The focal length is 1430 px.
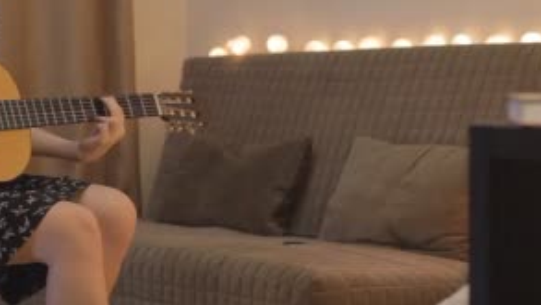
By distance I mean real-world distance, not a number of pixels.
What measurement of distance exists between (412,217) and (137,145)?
1453 mm

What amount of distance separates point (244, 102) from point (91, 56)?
60 cm

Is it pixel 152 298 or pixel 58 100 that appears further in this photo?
pixel 152 298

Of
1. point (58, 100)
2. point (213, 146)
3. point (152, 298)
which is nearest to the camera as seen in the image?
point (58, 100)

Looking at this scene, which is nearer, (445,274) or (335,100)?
(445,274)

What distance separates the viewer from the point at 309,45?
4088mm

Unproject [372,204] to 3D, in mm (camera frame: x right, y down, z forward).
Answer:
(228, 116, 3251)

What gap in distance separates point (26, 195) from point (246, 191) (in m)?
1.34

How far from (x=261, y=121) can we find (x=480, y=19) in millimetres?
719

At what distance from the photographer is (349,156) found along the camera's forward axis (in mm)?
3506

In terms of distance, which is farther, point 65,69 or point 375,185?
point 65,69

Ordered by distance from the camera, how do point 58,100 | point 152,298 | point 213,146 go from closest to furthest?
point 58,100, point 152,298, point 213,146

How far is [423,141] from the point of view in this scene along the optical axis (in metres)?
3.42

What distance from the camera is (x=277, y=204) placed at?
363cm

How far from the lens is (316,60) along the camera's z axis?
12.6ft

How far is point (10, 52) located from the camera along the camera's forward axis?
4215mm

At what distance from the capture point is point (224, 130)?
405cm

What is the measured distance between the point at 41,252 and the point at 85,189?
209mm

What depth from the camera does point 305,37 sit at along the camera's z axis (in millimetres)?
4106

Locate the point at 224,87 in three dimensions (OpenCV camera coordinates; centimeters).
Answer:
(-13, -19, 411)

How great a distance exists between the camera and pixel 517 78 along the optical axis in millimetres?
3221

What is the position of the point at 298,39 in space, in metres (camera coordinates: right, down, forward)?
(0.08, -0.33, 4.13)

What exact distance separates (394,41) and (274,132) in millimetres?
410
